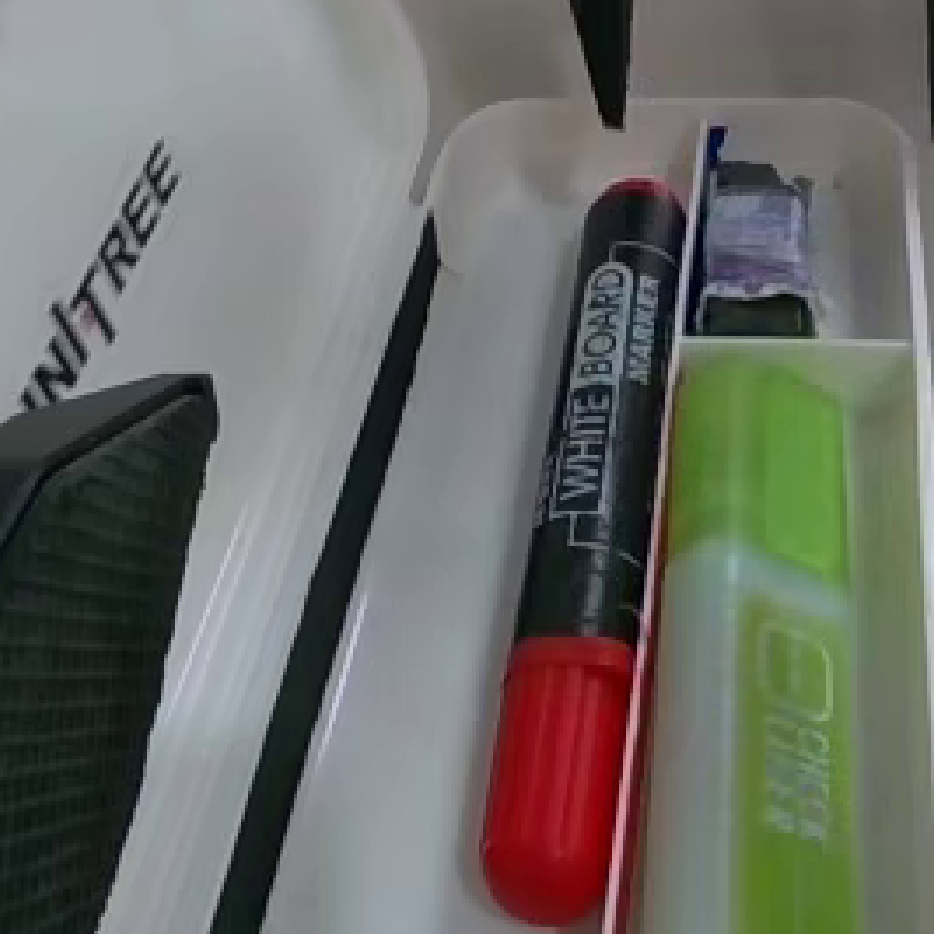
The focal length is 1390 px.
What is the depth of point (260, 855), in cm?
18.1
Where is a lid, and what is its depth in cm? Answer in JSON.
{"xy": [103, 145], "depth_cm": 18.6}
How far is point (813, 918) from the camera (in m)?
0.158
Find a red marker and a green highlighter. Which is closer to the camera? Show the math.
Red marker: pixel (564, 722), depth ~ 18.2 cm
Green highlighter: pixel (750, 914), depth ~ 15.7 cm
Comparison: 15.7 < 18.2
Closer to the camera: green highlighter
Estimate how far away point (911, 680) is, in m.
0.182
